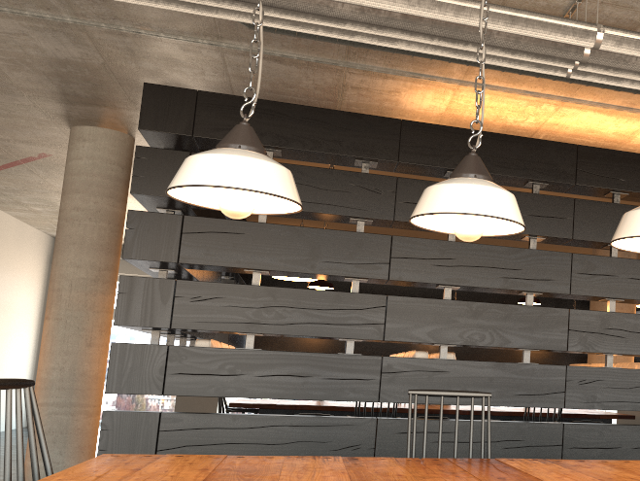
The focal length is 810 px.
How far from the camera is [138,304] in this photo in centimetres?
525

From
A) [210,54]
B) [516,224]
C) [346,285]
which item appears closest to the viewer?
[516,224]

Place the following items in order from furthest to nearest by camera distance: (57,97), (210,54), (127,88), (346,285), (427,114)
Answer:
(346,285), (57,97), (127,88), (427,114), (210,54)

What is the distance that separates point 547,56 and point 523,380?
219 cm

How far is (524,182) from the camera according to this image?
5.50m

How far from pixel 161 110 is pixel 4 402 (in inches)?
387

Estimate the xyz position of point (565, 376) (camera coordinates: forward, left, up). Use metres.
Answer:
(5.20, -1.59, -0.91)

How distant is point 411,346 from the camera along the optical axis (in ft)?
36.0

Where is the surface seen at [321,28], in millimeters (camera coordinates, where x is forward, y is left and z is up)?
(4187, -24, 1029)

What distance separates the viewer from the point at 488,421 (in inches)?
132

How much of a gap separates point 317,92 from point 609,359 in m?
2.88

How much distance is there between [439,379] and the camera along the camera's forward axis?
519cm

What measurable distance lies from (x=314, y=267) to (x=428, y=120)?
1902 millimetres

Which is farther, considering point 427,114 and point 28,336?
point 28,336

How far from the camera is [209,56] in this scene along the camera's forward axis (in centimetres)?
588

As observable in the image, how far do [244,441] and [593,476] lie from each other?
300 centimetres

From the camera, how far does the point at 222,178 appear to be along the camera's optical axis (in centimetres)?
236

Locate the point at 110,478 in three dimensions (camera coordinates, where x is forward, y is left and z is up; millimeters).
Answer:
(2349, 509, -618)

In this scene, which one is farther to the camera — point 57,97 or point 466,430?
point 57,97

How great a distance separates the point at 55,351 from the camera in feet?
25.5

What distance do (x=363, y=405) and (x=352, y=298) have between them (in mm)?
674

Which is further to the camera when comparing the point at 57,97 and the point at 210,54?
the point at 57,97

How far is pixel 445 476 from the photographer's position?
243 cm
